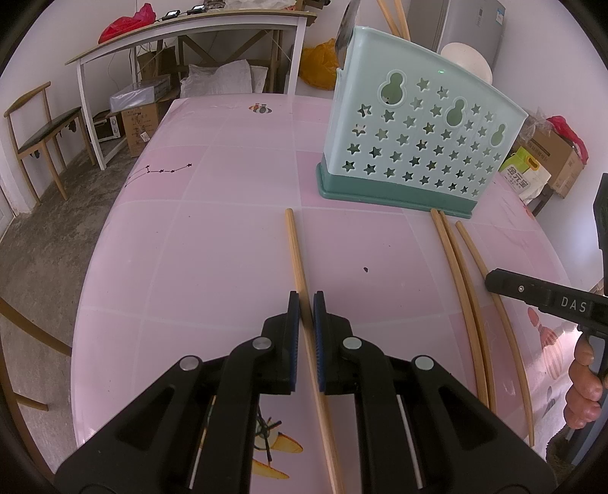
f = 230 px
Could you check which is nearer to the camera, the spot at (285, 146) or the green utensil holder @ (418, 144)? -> The green utensil holder @ (418, 144)
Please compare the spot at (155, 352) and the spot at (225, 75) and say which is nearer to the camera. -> The spot at (155, 352)
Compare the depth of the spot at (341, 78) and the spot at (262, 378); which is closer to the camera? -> The spot at (262, 378)
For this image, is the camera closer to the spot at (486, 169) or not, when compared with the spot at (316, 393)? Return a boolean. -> False
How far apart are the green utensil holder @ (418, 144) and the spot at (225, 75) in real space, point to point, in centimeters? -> Approx. 139.0 cm
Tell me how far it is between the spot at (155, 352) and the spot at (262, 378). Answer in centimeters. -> Approx. 7.9 cm
